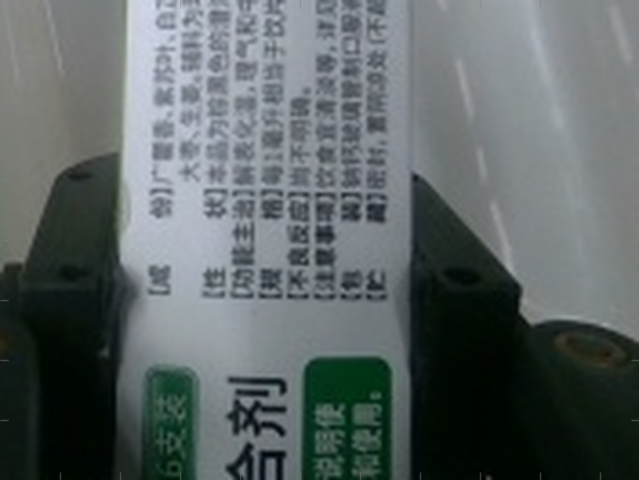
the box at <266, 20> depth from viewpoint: 82 mm
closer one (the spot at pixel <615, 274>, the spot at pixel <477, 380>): the spot at pixel <477, 380>
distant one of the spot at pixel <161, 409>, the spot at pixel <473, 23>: the spot at pixel <473, 23>
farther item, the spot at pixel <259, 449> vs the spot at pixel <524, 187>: the spot at pixel <524, 187>
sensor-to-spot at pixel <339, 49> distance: 83 mm
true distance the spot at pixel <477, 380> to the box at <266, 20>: 42 mm
